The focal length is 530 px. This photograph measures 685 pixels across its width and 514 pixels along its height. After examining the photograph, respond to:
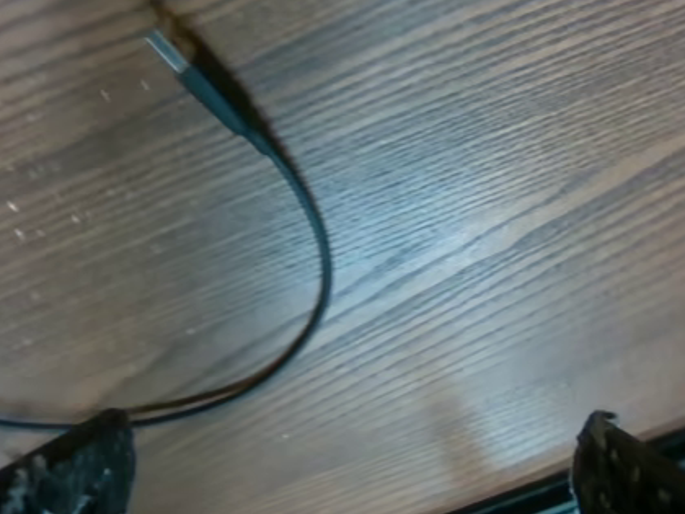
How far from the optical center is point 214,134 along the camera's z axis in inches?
6.96

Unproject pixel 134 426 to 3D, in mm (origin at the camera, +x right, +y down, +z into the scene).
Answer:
(-97, 80, 251)

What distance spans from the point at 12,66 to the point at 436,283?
6.58 inches

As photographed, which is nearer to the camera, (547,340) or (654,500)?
(654,500)

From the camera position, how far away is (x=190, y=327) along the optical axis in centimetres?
22.2

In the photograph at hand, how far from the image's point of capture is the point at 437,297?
0.23 metres

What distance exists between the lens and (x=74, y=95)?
16.5 cm

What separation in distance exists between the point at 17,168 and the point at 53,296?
5.3cm

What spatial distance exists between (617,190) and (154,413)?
225 mm

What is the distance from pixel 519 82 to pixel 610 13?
3.5cm

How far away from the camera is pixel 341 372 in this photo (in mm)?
248

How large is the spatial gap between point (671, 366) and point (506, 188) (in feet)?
0.53

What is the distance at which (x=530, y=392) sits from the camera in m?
0.28

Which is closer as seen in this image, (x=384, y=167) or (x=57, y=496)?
(x=57, y=496)

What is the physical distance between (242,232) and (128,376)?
0.09 meters

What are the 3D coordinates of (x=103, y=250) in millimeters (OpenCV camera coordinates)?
(-87, -2, 196)

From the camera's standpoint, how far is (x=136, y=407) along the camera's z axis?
0.24 metres

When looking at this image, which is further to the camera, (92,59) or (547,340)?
(547,340)

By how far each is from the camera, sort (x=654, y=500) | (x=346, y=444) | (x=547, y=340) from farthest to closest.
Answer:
(x=346, y=444)
(x=547, y=340)
(x=654, y=500)

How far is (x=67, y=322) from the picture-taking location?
213mm

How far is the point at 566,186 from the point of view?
0.21 m

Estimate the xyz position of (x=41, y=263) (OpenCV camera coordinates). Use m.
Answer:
(-0.110, 0.002, 0.196)

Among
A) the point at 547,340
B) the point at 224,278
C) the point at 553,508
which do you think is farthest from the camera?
the point at 553,508
